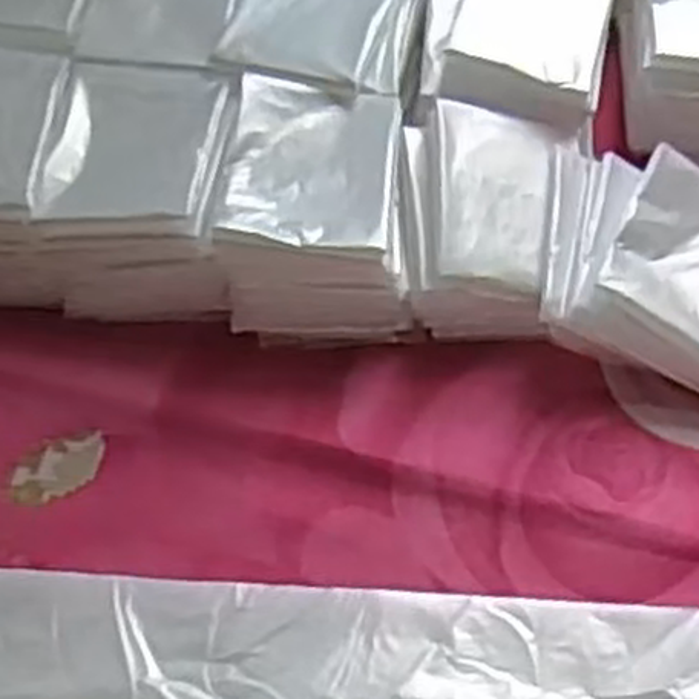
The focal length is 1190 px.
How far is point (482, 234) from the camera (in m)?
0.443
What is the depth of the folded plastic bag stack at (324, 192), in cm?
46.5
